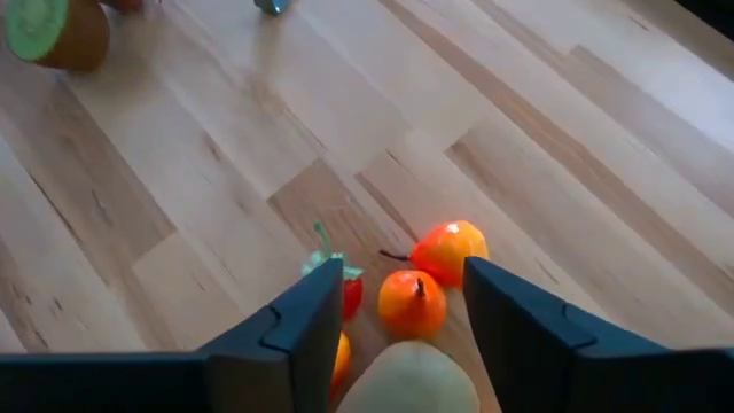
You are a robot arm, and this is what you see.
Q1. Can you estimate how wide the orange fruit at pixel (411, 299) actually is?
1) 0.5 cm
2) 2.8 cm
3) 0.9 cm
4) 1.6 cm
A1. 2)

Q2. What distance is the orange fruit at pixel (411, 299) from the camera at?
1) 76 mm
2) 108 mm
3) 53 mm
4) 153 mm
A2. 4)

